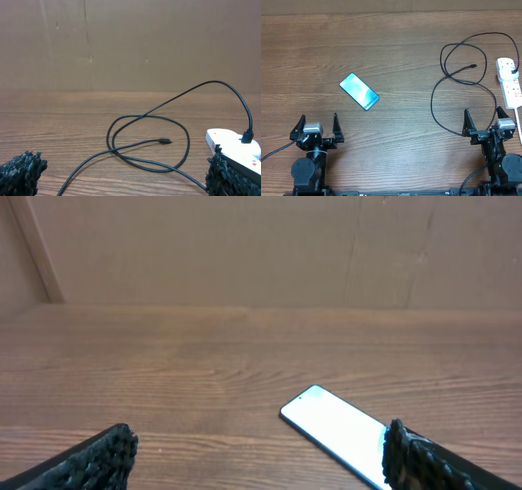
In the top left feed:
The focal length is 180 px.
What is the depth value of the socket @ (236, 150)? The socket @ (236, 150) sits about 28.9 cm away.
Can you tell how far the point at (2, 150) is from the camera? Around 36.6 cm.
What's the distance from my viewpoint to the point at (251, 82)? It's about 61.1 cm away.
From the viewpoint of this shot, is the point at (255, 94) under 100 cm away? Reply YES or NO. YES.
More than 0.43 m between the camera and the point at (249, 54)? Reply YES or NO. YES.
